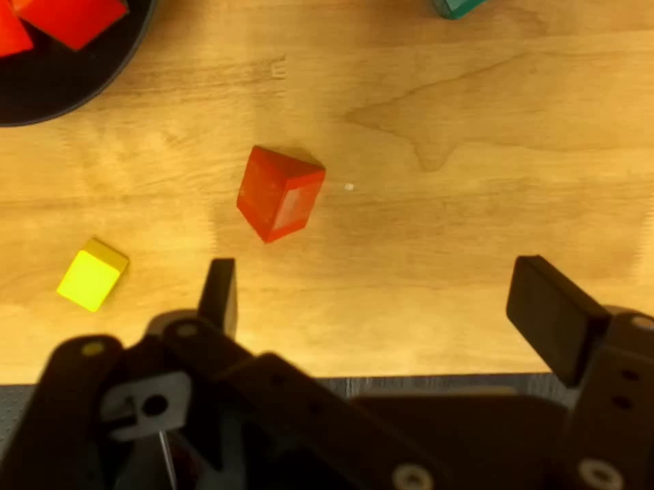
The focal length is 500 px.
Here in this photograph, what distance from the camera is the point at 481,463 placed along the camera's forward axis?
0.080 meters

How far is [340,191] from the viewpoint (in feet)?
1.027

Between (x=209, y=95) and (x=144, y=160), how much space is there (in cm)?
5.8

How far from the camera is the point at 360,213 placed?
1.047 feet

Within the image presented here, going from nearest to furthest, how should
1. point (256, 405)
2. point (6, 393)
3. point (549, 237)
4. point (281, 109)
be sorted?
point (256, 405)
point (281, 109)
point (549, 237)
point (6, 393)

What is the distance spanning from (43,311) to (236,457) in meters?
0.312

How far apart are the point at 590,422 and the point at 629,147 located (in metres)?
0.276

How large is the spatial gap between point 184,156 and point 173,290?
95mm

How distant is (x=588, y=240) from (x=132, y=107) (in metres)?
0.293

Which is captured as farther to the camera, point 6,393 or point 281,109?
point 6,393

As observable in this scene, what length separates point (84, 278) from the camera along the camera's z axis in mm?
312

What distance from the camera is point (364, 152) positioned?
30.4 centimetres

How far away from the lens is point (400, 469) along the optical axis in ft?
0.230

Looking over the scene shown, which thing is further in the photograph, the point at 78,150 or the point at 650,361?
the point at 78,150

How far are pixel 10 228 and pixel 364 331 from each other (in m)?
0.250

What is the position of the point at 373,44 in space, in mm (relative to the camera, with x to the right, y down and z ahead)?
(25, -110, 279)

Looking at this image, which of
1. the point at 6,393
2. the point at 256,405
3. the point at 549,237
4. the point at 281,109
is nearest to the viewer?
the point at 256,405

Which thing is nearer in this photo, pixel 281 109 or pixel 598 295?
pixel 281 109

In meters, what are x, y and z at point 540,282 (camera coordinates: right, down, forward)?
(0.060, 0.011, 0.146)

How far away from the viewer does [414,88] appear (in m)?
0.289

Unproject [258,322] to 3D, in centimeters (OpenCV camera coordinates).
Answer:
(-4.9, 5.5, 35.0)

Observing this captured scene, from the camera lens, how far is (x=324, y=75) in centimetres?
28.4

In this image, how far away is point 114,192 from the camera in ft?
1.012
